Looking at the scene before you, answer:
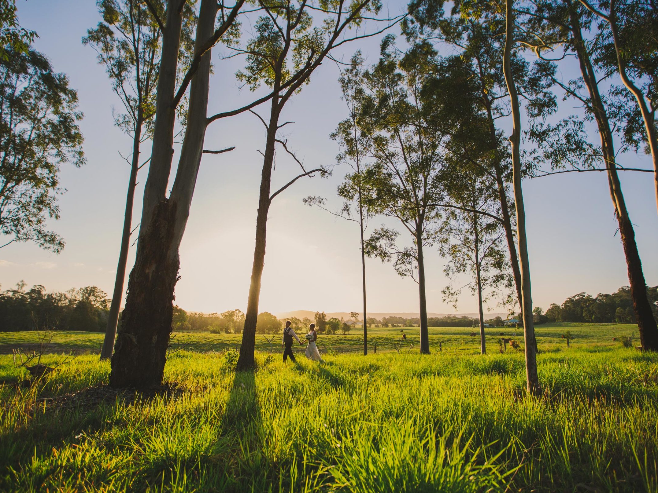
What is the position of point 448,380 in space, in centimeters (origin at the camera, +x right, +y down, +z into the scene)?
(222, 248, 551)

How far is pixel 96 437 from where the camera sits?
2664 mm

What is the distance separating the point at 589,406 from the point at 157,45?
16.4 m

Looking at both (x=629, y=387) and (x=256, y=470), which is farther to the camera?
(x=629, y=387)

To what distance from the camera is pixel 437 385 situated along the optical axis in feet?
16.1

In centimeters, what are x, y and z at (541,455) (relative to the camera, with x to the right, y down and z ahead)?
(168, 164, 234)

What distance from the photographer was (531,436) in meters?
2.72

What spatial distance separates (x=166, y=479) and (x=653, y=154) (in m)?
9.40

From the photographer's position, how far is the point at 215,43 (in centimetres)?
464

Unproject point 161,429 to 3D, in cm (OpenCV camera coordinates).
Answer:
(-156, 171, 281)

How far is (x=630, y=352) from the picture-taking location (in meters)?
9.69

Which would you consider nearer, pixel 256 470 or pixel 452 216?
pixel 256 470

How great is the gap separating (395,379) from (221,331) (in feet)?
193

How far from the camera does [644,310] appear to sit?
9255 millimetres

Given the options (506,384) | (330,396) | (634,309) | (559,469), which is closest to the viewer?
(559,469)

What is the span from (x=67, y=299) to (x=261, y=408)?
8285cm

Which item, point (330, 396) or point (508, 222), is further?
point (508, 222)

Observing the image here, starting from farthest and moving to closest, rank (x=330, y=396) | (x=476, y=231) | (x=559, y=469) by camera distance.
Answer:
(x=476, y=231) > (x=330, y=396) > (x=559, y=469)

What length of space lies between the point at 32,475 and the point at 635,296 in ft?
45.6

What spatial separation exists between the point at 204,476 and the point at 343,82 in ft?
67.4

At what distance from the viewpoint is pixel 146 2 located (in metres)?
4.63

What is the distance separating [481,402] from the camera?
11.7 ft

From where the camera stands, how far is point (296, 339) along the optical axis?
11.4 metres
